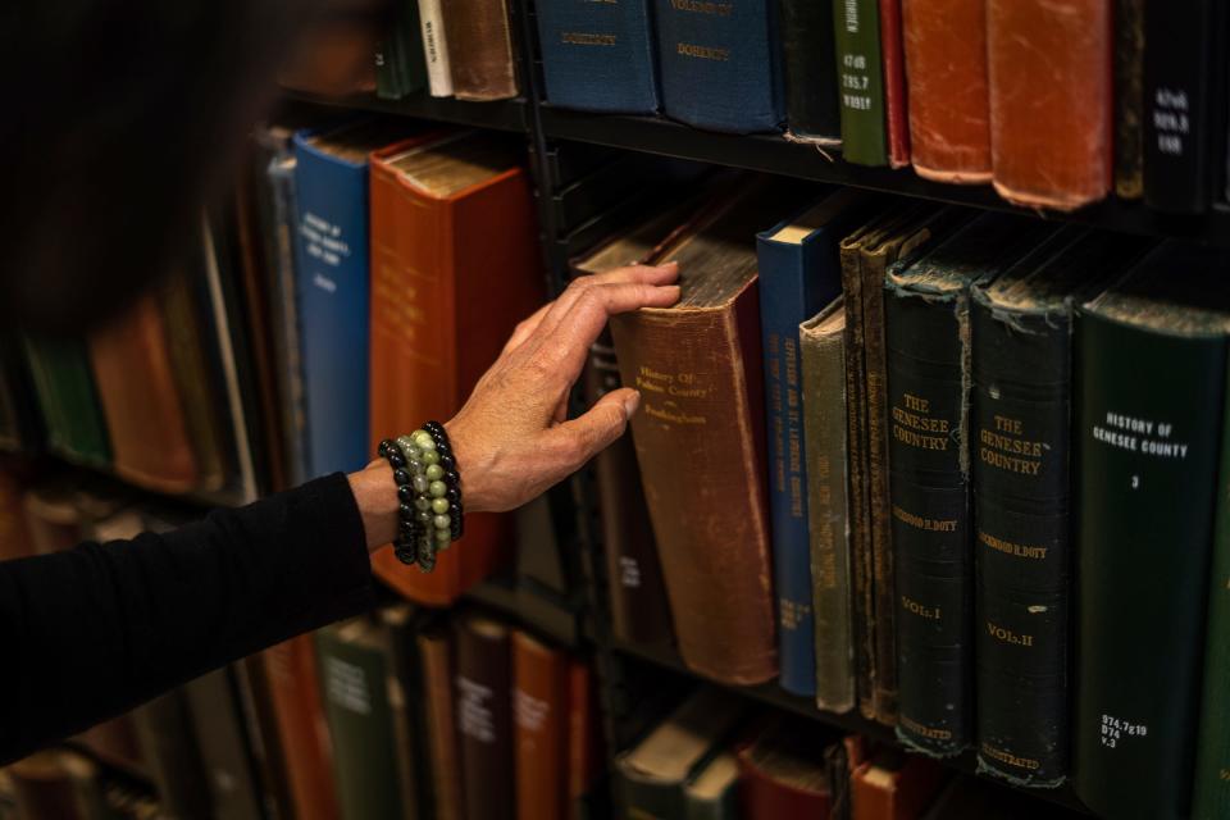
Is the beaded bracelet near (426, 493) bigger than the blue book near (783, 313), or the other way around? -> the blue book
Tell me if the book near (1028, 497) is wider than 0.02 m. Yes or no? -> yes
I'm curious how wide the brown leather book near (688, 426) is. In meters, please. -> about 0.069 m
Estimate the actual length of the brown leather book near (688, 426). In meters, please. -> about 0.261 m
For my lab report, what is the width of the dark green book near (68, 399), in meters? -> about 0.044 m
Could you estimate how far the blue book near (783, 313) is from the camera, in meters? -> about 1.137 m
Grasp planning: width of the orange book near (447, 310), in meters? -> about 0.094 m
